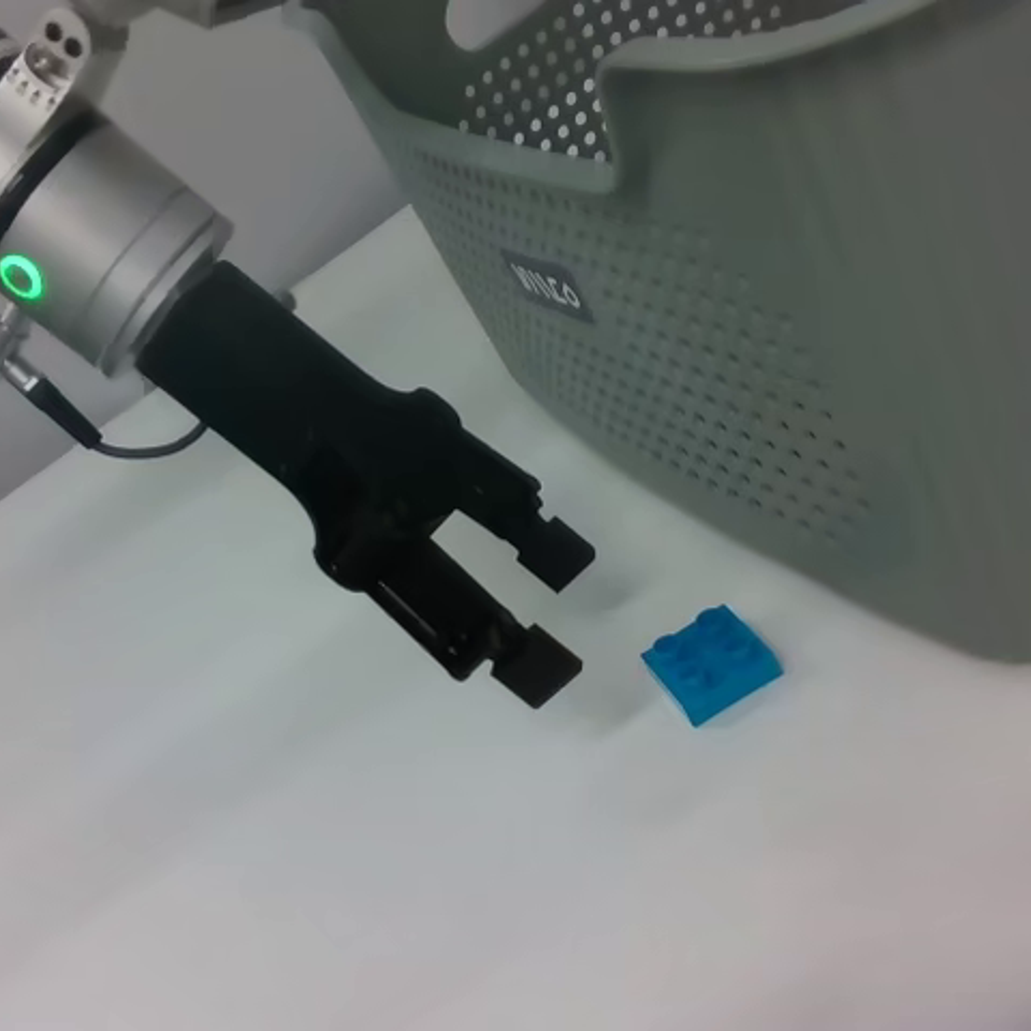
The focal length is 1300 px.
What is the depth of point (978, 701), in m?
0.35
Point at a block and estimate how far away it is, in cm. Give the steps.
Pixel: (714, 662)
Opposite edges: (668, 690), (756, 633)
Apparent size = √((756 − 668)² + (690 − 633)²) = 105 px
Physical size ≈ 3.1 cm
Distance from the camera = focal length × physical size / apparent size = 1300 × 3.1 / 105 = 38.4 cm
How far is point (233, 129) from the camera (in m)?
0.81
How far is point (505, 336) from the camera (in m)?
0.52
